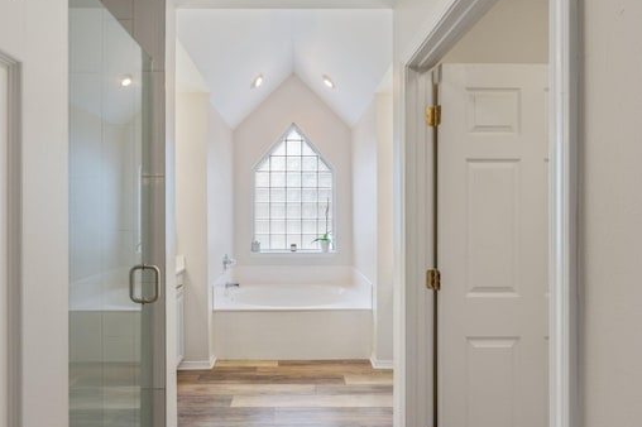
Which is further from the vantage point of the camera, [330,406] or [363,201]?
[363,201]

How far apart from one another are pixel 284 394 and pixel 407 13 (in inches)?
103

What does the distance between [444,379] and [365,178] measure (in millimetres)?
2906

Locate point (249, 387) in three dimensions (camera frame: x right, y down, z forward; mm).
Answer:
(-533, 1292, 3606)

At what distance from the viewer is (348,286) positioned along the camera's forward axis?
18.5ft

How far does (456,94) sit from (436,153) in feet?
0.88

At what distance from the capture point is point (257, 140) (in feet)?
19.0

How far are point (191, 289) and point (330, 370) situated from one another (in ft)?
4.34

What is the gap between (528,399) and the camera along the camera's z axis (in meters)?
2.14

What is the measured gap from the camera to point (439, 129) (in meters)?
2.12

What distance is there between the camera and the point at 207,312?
4.06 meters

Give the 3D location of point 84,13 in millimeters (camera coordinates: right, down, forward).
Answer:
(-752, -635, 1521)

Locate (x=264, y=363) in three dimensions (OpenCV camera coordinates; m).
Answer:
(-0.48, 1.28, 4.15)

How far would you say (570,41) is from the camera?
0.91 m

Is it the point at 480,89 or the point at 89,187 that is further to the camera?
the point at 480,89

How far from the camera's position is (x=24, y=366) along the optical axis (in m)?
0.62

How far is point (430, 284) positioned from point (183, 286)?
252 centimetres

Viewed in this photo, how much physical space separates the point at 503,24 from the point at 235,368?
3.15 m

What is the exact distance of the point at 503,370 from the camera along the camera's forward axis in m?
2.14

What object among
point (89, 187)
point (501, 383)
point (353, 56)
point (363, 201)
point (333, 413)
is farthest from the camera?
point (363, 201)

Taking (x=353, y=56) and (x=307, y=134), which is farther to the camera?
(x=307, y=134)

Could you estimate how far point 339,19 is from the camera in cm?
353

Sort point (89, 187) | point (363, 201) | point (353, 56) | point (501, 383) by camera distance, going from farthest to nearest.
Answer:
point (363, 201) > point (353, 56) > point (501, 383) > point (89, 187)
